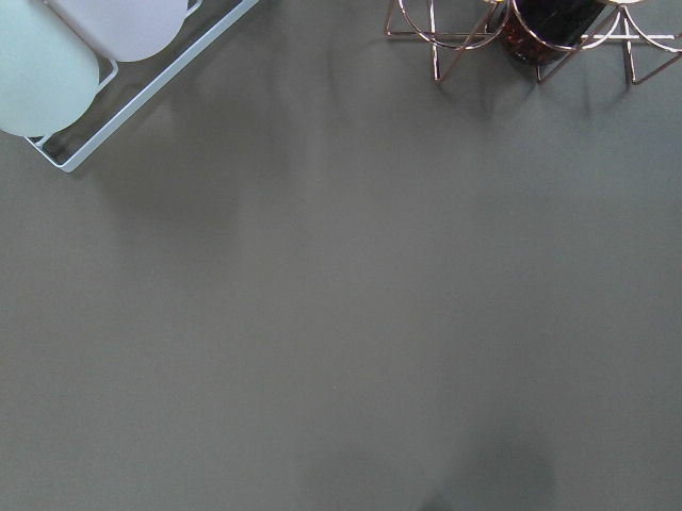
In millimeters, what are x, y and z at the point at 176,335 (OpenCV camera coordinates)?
(-125, 59, 376)

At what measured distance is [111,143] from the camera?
385mm

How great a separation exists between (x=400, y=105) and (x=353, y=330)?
0.188 metres

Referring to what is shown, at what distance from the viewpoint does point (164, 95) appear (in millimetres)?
392

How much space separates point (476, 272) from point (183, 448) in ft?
0.866

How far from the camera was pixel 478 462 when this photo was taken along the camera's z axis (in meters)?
0.387

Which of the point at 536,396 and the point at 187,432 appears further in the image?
the point at 536,396

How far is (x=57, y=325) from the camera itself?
0.369 metres

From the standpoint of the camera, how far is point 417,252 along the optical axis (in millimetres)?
398

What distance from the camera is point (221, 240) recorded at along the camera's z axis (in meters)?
0.386

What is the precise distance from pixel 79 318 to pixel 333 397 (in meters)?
0.200

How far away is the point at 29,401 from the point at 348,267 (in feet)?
0.841

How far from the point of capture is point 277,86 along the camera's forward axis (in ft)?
1.315

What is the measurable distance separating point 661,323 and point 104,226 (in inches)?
17.90

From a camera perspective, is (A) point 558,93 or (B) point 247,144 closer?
(B) point 247,144

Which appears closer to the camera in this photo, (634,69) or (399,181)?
(399,181)

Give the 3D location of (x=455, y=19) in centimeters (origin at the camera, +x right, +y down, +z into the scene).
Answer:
(9.7, -20.2, 41.9)

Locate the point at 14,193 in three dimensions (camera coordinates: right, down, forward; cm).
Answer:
(-24.8, -5.0, 37.5)

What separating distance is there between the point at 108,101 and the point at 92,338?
0.182m

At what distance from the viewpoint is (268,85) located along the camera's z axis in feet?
1.313

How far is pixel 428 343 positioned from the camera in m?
0.392
